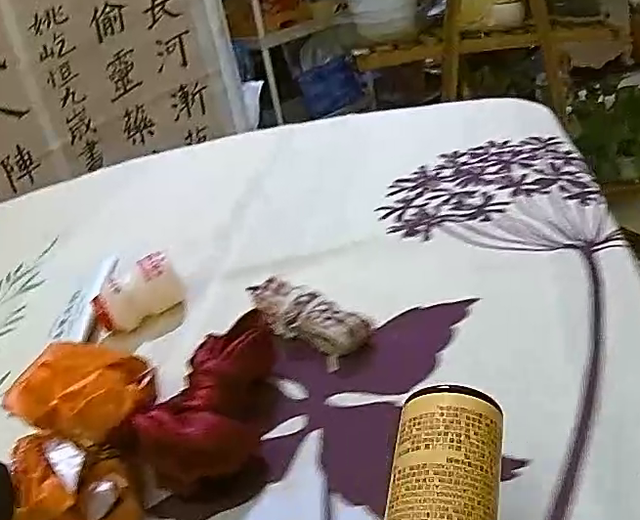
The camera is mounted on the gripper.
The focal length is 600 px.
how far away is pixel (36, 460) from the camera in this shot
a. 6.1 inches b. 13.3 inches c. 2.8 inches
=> a
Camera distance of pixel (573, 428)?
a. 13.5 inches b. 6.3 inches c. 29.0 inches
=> b
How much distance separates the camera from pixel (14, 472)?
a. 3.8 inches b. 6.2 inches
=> b
